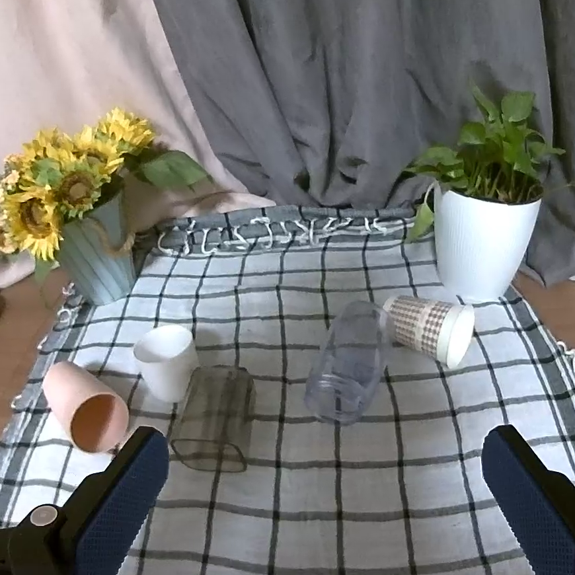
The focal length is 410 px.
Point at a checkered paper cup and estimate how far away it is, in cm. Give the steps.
Location: (434, 328)
Edges: (423, 353), (430, 300)
Apparent size = sqrt((430 - 423)**2 + (353 - 300)**2) = 53 px
Physical size ~ 5.8 cm
Depth = focal length * physical size / apparent size = 410 * 5.8 / 53 = 44.9 cm
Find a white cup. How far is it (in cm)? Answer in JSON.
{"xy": [166, 345], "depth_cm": 43.1}
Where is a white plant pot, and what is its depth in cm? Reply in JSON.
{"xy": [482, 238], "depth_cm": 45.8}
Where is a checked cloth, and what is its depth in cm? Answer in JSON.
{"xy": [360, 554], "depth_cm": 29.6}
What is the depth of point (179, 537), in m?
0.31
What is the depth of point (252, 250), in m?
0.65
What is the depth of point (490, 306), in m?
0.52
